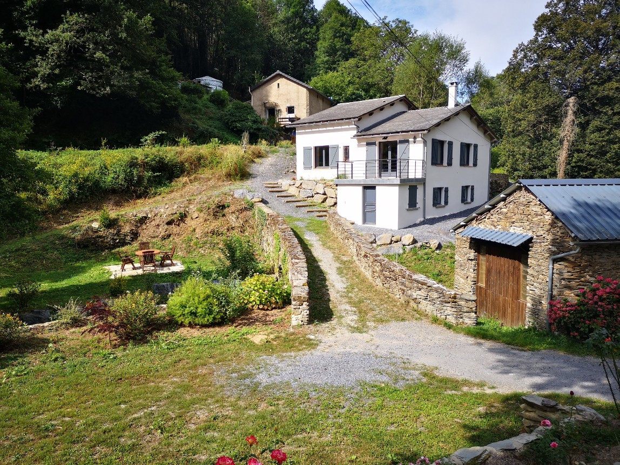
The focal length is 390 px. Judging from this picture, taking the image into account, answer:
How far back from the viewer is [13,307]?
1234 centimetres

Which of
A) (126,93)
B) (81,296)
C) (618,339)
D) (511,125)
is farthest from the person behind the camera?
(511,125)

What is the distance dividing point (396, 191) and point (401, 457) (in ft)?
54.8

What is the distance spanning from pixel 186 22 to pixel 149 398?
51912 mm

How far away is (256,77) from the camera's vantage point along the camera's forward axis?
5025 centimetres

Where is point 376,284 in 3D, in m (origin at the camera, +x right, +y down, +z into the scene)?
(2.34, 1.85, 13.91)

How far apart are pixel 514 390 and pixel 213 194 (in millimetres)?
19295

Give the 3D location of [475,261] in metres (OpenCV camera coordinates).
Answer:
(5.36, 0.93, 12.76)

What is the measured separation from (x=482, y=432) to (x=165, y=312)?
8.54 metres

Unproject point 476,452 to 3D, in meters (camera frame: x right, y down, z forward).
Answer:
(2.02, 2.69, 4.80)

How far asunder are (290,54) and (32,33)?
40122mm

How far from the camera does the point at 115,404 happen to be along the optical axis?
6527mm

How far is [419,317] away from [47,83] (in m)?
26.8

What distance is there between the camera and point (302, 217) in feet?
71.3

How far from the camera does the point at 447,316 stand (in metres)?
11.2

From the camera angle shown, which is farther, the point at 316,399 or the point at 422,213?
the point at 422,213

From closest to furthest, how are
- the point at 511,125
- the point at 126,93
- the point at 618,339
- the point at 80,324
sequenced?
the point at 618,339 < the point at 80,324 < the point at 126,93 < the point at 511,125

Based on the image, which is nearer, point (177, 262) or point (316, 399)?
point (316, 399)

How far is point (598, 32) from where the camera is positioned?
28.9 meters

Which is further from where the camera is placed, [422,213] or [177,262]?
[422,213]

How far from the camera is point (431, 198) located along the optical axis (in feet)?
77.3

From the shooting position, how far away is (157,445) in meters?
5.43

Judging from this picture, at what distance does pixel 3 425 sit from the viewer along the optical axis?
5871 millimetres
